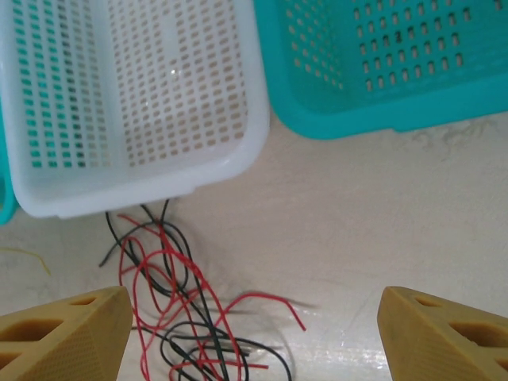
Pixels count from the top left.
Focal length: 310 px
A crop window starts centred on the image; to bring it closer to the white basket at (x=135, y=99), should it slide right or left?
left
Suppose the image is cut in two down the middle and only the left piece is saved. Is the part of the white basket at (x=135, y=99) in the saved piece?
yes
